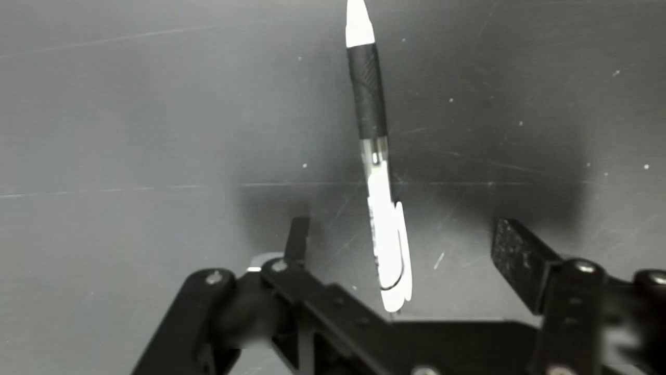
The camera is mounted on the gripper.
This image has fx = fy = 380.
Is the spot at [319, 213] less than 30 cm out from the lens?
Yes.
depth of the spot at [579, 32]
[cm] Tell me briefly.
The distance between the lens and the spot at [579, 32] is 14.2 cm.
Checking: how far is the spot at [513, 221] from my camera right now in cm? Tell me briefly.
The spot at [513, 221] is at a depth of 15.3 cm.
